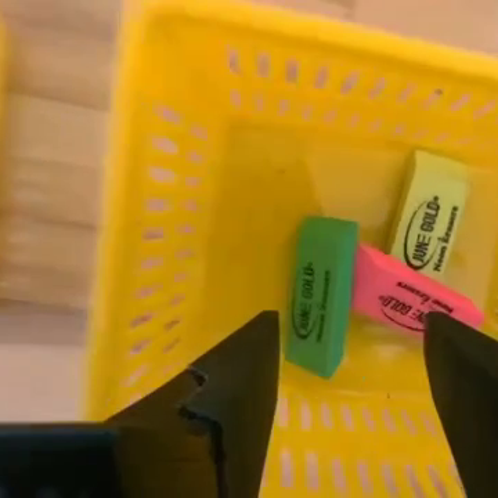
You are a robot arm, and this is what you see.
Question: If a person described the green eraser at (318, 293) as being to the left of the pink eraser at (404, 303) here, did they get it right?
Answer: yes

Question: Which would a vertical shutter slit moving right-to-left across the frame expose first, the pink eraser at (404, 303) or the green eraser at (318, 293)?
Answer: the pink eraser

